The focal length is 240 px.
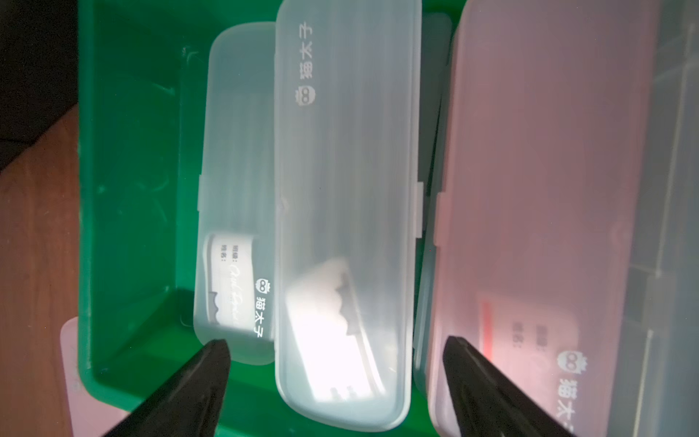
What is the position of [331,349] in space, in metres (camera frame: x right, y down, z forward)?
(-0.005, 0.068, 0.132)

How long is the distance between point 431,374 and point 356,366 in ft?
0.13

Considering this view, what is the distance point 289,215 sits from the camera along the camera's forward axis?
13.9 centimetres

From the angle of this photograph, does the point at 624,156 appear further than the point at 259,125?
No

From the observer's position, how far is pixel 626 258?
0.10 meters

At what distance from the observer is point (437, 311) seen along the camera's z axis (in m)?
0.12

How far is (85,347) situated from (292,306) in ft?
0.46

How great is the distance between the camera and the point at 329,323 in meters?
0.13

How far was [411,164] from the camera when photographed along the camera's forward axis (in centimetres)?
12.4

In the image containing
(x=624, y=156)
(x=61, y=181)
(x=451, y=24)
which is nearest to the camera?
(x=624, y=156)

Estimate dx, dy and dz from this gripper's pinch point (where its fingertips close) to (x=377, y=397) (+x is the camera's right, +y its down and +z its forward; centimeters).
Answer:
(1.9, 3.7, 3.2)

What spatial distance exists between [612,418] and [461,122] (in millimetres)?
138

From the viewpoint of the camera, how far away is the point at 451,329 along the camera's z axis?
122mm

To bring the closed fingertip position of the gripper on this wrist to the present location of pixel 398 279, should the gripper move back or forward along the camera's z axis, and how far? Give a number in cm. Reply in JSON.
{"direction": "forward", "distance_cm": 3.2}

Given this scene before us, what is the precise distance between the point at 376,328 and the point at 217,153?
15.3cm

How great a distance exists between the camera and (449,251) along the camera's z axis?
12.2 cm

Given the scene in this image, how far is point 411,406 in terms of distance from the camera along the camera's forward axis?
14.3cm

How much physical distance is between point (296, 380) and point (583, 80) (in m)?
0.20

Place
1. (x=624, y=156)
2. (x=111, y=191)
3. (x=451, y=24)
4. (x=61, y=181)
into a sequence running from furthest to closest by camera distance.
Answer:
(x=61, y=181)
(x=111, y=191)
(x=451, y=24)
(x=624, y=156)

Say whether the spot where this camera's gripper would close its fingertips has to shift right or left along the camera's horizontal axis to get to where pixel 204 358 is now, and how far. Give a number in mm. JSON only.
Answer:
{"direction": "left", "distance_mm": 46}

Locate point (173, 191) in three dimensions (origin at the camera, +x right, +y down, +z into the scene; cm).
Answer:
(-13.5, -1.8, 19.7)

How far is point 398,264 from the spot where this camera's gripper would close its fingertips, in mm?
51

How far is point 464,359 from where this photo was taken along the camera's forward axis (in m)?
0.08

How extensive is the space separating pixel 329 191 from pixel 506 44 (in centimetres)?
10.5

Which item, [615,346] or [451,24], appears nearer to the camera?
[615,346]

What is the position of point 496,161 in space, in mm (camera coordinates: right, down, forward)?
(74, -24, 116)
